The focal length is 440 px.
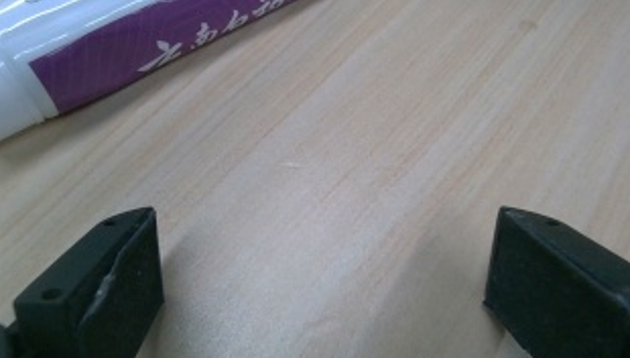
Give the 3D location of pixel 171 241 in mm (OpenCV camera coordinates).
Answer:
(-37, 16, 109)

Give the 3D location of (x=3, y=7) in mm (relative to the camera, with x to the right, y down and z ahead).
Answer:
(-81, -45, 110)

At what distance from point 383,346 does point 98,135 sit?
3.83 inches

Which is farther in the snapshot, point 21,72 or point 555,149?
point 555,149

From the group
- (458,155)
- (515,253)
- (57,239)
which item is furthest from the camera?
(458,155)

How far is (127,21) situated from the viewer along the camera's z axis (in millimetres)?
122

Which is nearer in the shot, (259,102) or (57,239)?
(57,239)

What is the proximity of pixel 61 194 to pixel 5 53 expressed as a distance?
1.50 inches

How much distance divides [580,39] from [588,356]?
0.13 m

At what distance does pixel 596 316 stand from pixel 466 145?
7.3cm

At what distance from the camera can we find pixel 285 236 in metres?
0.11

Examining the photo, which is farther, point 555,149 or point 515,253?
point 555,149

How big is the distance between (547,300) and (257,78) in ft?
0.33

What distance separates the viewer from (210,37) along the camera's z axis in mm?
143

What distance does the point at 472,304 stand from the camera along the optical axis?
0.11 metres

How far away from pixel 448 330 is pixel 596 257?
1.61 inches

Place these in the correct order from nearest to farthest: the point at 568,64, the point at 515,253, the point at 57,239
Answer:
the point at 515,253
the point at 57,239
the point at 568,64

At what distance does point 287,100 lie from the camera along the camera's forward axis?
5.35 inches

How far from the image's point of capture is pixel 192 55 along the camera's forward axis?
144mm

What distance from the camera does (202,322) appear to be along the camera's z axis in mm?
99

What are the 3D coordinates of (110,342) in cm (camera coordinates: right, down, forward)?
(-3.3, 2.6, 6.6)

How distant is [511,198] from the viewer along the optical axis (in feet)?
0.40

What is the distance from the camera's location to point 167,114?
0.428 feet
